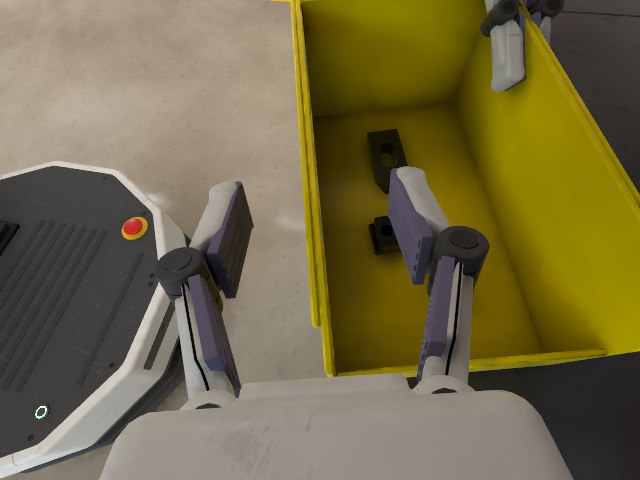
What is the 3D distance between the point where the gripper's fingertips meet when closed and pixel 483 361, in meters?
0.130

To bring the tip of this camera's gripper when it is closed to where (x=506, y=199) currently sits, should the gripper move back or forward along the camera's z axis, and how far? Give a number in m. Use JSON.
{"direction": "forward", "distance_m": 0.130}

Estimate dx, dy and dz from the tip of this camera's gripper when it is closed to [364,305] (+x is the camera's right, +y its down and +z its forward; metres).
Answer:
(0.036, 0.064, 0.125)

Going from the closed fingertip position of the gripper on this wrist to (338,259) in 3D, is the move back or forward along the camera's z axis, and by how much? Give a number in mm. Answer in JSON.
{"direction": "forward", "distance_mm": 143}

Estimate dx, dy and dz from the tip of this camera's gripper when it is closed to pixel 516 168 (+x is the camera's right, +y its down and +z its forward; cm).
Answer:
(15.0, -4.3, 11.2)

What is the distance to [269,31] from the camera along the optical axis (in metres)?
1.247

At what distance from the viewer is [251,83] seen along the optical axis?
1.125 m

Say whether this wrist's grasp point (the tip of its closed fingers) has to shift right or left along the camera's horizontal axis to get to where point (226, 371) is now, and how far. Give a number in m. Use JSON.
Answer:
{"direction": "left", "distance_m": 0.023}

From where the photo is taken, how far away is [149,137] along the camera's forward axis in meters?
1.041

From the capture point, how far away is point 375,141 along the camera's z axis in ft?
1.034

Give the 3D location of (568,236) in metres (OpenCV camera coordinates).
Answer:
(0.154, -0.002, 0.202)

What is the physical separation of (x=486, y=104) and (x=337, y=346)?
0.241 m

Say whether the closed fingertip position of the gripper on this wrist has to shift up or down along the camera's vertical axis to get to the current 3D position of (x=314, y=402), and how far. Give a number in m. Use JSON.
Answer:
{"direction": "down", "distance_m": 0.039}

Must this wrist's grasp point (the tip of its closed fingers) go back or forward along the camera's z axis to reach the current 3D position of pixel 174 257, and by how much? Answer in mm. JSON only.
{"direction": "back", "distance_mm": 34}

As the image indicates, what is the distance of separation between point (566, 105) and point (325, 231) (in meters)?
0.187

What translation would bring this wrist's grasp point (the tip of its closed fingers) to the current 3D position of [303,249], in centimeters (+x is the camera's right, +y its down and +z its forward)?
(-4.2, 3.6, 70.4)

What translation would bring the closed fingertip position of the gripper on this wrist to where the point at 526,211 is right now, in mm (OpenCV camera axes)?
(154, -10, 105)

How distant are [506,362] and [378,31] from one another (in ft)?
0.879

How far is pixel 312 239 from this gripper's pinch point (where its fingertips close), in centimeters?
2.8

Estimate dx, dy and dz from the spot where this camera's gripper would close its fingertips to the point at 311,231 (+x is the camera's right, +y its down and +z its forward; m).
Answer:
(-0.004, 0.007, 0.027)
